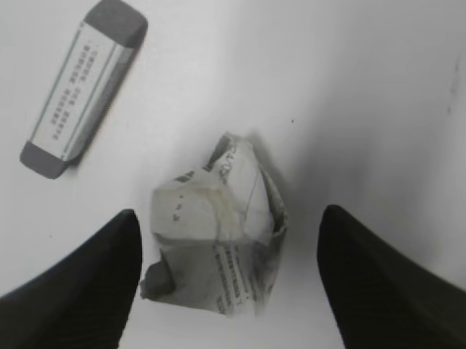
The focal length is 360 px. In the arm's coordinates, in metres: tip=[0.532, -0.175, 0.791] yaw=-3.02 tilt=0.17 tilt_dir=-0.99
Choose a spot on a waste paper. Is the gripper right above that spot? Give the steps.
Waste paper: pixel (219, 241)
Where the gripper would land: (230, 235)
Gap right in the picture ≈ -0.003 m
Gap up in the picture ≈ 0.006 m
Picture right, in the arm's axes = (cos(yaw), sin(yaw)) = (cos(-3.02), sin(-3.02)) = (-0.993, -0.121)
Picture up, in the arm's axes = (-sin(yaw), cos(yaw)) = (0.121, -0.993)
Move = gap right × picture right + gap up × picture up = -0.003 × (-0.993, -0.121) + 0.006 × (0.121, -0.993) = (0.004, -0.006) m
Goal = tip + move = (0.532, -0.175) + (0.004, -0.006) = (0.536, -0.181) m
Distance to move = √(0.004² + (-0.006)²) = 0.007 m
Lined up (within 0.02 m)? 0.007 < 0.02, so yes
